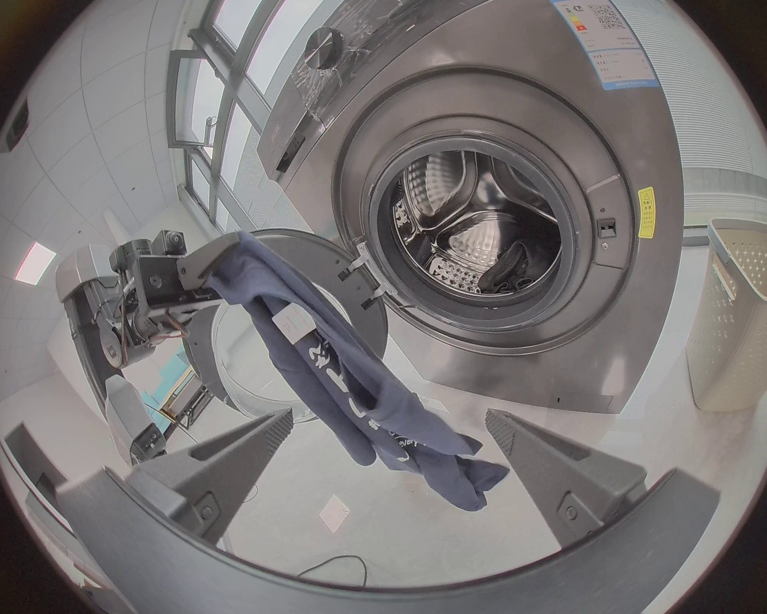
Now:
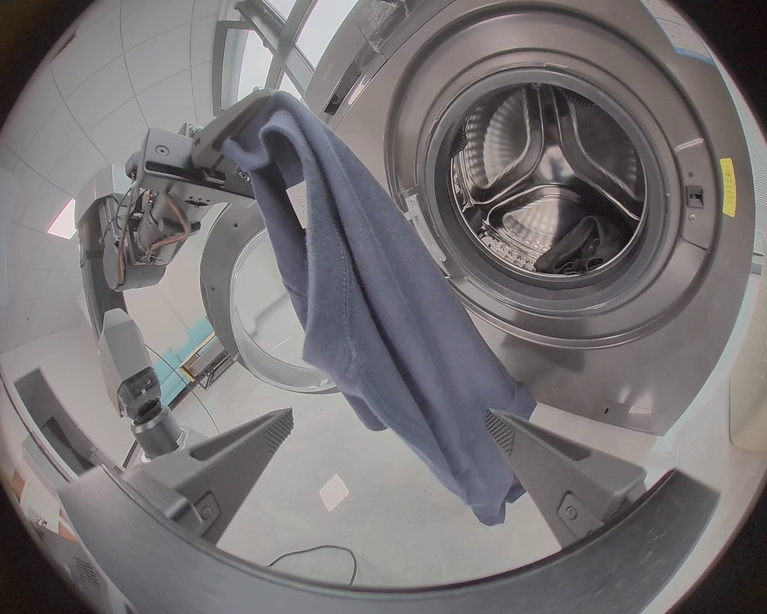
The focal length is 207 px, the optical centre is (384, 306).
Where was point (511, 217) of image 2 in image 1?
[456, 238]
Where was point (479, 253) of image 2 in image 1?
[426, 283]
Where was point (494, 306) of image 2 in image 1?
[443, 326]
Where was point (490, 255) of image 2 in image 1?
[435, 284]
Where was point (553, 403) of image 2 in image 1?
[510, 398]
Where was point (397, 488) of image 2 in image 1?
[388, 494]
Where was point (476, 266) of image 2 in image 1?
[423, 297]
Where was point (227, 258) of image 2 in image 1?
[205, 315]
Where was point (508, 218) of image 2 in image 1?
[454, 239]
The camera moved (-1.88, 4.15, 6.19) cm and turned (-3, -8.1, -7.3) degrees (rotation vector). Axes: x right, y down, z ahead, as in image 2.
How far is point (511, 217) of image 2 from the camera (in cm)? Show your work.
Same point in image 1: (456, 238)
Lens distortion: too large to triangulate
Estimated depth ≈ 48.0 cm
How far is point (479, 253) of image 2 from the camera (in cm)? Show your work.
Same point in image 1: (426, 283)
Lens distortion: too large to triangulate
Estimated depth ≈ 35.7 cm
